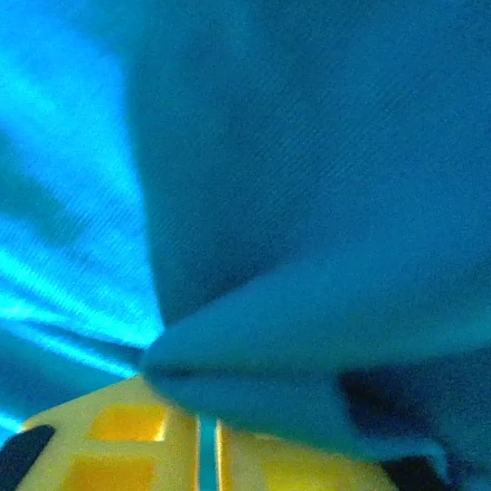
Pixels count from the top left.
Question: lateral offset of the teal cloth at (261,182) from the gripper fingers?
Answer: 0.9 cm right

